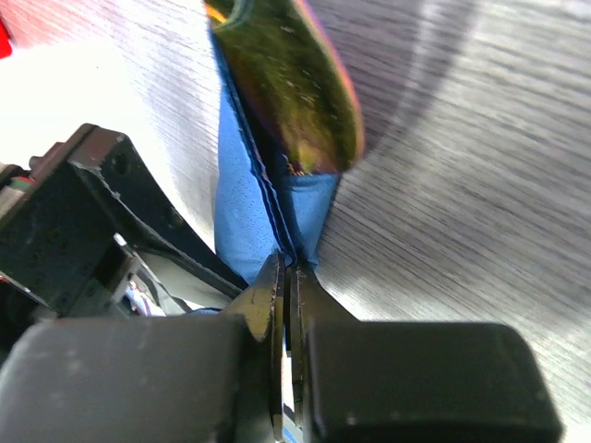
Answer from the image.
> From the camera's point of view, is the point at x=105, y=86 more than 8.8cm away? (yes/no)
Yes
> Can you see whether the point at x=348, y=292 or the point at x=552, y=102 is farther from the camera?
The point at x=348, y=292 is deeper.
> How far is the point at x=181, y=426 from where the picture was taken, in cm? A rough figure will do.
Somewhere near 3cm.
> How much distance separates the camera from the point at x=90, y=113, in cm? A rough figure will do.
About 25cm from the camera.
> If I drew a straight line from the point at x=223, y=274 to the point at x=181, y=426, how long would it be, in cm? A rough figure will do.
14cm or so.
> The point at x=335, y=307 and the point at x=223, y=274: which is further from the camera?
I think the point at x=223, y=274.
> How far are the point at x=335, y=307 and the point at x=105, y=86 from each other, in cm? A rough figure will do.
I'd say 18cm.
